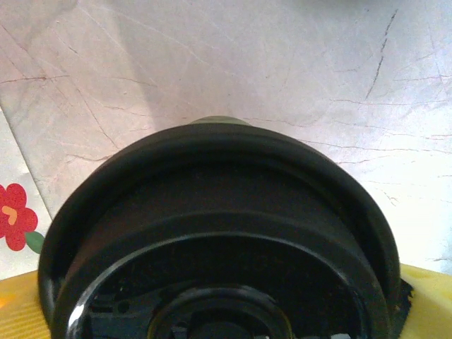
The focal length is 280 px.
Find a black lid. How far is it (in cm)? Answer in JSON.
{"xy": [212, 234], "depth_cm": 4.7}
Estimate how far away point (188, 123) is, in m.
0.16
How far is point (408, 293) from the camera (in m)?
0.07
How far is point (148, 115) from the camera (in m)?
0.16
